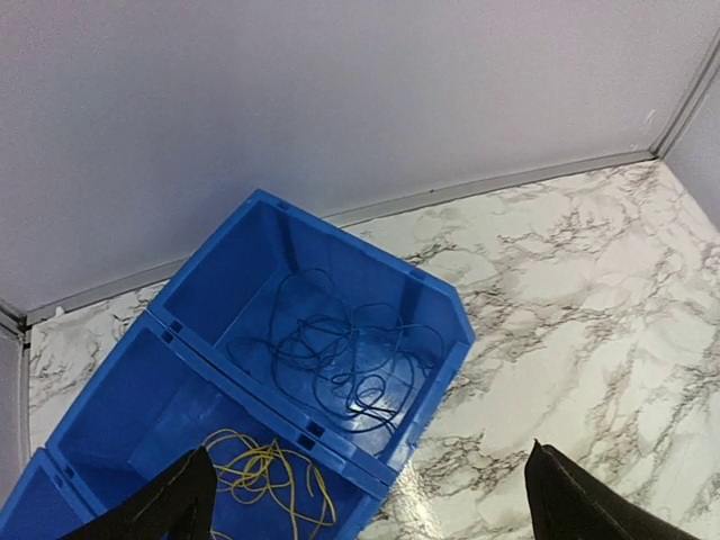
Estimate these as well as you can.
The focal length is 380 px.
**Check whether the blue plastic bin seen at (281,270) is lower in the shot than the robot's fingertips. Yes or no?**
No

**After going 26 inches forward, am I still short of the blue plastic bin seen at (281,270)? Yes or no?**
No

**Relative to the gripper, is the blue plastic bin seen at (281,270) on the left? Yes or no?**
Yes

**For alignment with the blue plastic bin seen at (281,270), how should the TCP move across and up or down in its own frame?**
Left by 3.8 inches and down by 3.1 inches

